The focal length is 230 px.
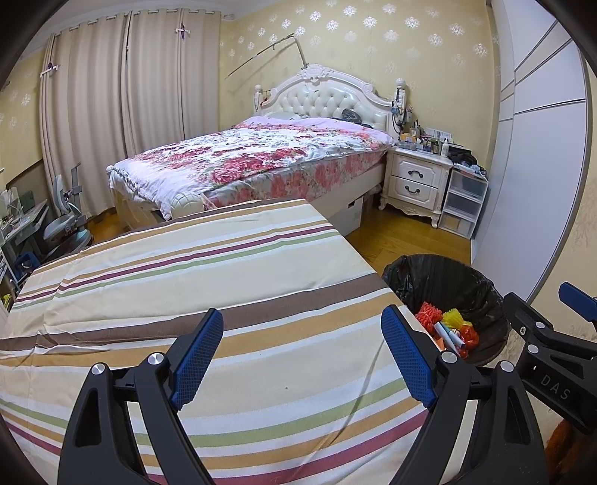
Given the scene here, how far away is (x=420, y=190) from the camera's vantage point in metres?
1.569

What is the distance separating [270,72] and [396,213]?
7.555 ft

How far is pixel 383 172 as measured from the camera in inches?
67.83

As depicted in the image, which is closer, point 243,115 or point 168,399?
point 168,399

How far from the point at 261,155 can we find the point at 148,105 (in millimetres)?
2313

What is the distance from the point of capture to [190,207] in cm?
51.1

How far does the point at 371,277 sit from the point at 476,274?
30.1 centimetres

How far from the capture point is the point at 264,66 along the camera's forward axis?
7.240 feet

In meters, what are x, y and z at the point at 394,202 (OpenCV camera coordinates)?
(0.766, -0.402, 1.757)

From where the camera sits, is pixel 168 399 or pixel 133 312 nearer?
pixel 168 399

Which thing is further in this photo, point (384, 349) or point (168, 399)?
point (384, 349)

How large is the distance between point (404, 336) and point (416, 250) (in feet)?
4.873

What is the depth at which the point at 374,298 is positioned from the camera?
251 millimetres

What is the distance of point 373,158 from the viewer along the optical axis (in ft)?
4.711

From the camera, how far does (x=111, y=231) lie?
1696 mm

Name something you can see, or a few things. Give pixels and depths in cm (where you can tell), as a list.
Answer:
- floral cover (261, 157): 81.6 cm
- white nightstand (418, 179): 153.9 cm
- striped cloth (187, 284): 27.3 cm
- chair (63, 220)

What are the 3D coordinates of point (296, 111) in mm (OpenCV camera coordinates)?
(-64, -1553, 2218)

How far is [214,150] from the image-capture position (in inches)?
39.67
